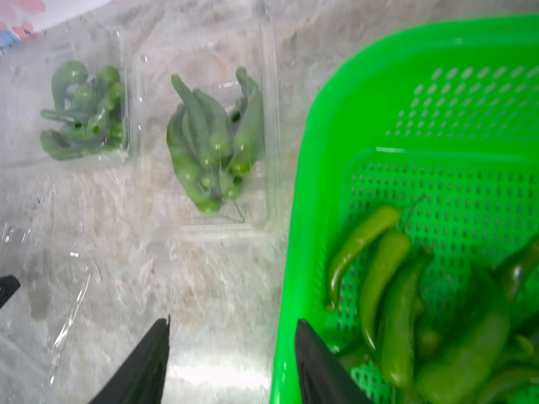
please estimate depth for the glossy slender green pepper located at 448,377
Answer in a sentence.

I'd estimate 137 mm.

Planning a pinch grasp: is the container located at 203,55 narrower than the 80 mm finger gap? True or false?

false

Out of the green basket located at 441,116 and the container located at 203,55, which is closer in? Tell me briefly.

Going with the green basket.

